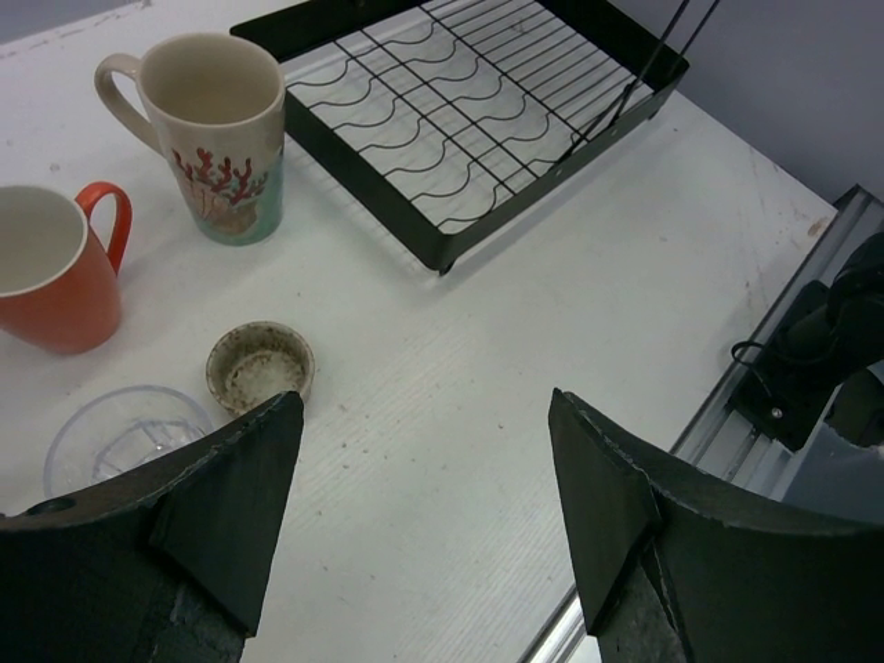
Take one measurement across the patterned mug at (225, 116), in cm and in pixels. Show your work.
True span ≈ 10.0 cm
Opposite edges: (167, 162), (281, 74)
Span in the image = √((281 - 167)² + (162 - 74)²) = 144 px
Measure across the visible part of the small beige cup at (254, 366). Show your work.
True span ≈ 7.3 cm
Opposite edges: (207, 378), (311, 353)
Span in the image = √((311 - 207)² + (378 - 353)²) = 107 px
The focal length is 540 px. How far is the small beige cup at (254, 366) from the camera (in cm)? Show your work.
Distance from the camera = focal length · true span / span in the image = 540 · 7.3 / 107 = 36.8 cm
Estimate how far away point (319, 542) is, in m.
0.36
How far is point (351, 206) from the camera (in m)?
0.50
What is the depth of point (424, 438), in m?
0.41
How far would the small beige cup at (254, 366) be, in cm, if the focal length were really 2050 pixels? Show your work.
Distance from the camera = focal length · true span / span in the image = 2050 · 7.3 / 107 = 139.9 cm
